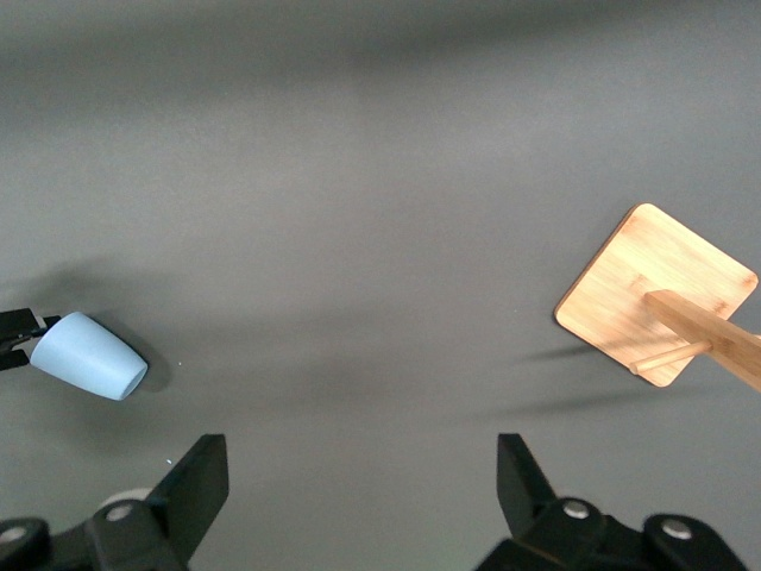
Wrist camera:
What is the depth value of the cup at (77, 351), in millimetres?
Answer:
540 mm
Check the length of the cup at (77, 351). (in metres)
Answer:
0.116 m
